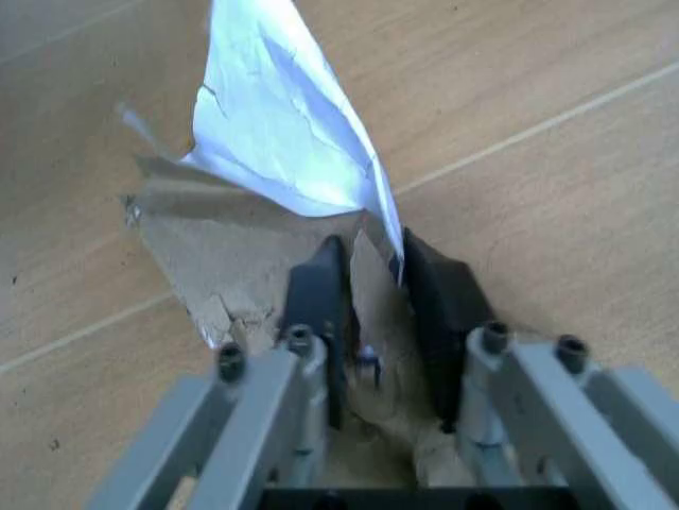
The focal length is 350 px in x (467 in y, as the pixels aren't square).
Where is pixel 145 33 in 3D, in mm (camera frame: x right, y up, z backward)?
(-106, 93, -188)

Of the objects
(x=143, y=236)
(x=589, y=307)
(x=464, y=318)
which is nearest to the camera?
(x=464, y=318)

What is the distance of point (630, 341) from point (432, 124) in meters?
0.095

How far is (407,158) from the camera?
14.8cm

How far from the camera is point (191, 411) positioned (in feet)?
0.235

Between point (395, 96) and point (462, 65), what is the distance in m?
0.033

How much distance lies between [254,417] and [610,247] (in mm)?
136

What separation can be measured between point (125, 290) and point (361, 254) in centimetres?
10.3

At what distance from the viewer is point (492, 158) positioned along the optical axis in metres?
0.143

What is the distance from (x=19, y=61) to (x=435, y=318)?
0.250 m

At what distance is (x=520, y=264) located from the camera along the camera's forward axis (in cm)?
13.0

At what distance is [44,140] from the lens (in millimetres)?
177

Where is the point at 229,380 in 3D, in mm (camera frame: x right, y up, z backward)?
(-25, -22, -81)

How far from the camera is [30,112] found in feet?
0.602

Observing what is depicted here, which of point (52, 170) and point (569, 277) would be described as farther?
point (52, 170)

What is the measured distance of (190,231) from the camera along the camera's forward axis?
152 mm

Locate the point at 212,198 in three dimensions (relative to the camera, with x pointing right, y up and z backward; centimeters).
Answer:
(-5.6, 2.0, -15.5)

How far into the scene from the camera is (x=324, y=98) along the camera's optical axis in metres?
0.152

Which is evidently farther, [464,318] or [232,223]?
[232,223]

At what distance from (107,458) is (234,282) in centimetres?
6.8

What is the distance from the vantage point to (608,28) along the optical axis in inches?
6.03

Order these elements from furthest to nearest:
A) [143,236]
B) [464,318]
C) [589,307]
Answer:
[143,236]
[589,307]
[464,318]

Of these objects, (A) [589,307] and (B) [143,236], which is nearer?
(A) [589,307]
